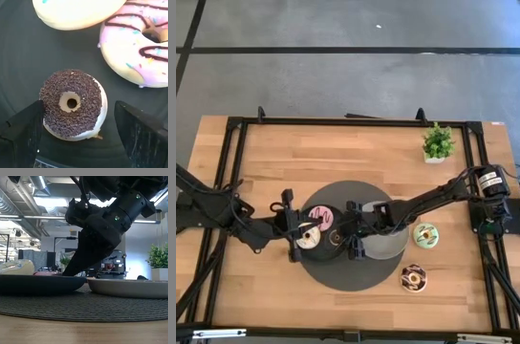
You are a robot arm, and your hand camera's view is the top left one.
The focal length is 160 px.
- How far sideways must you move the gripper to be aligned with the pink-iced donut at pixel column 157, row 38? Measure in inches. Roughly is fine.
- Right: 3in
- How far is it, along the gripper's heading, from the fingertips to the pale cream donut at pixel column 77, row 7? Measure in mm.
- About 30mm
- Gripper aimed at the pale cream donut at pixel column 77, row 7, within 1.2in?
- No
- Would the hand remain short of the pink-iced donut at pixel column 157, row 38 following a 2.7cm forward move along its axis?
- Yes
